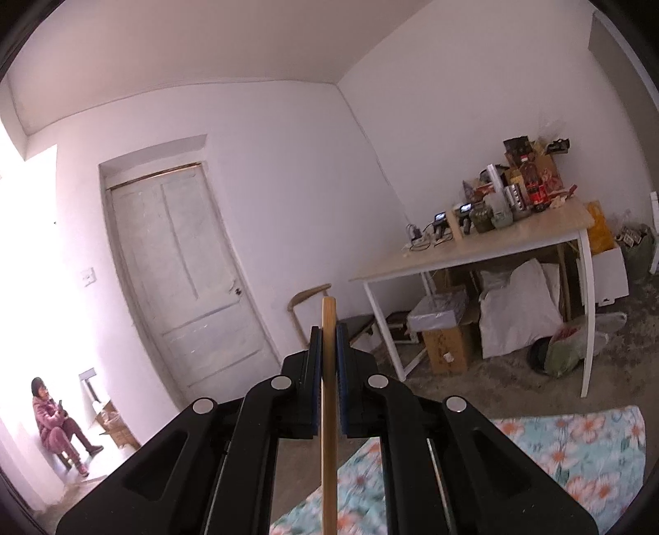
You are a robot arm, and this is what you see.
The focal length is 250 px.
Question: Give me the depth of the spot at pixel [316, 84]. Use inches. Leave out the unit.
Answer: 90

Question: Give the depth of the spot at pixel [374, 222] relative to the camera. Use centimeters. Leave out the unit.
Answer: 228

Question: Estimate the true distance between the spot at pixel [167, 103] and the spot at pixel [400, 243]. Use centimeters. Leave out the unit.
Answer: 250

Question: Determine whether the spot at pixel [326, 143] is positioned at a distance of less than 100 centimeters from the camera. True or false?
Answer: False

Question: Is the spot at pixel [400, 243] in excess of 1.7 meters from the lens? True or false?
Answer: True

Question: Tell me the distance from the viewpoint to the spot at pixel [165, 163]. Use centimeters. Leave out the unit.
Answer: 154

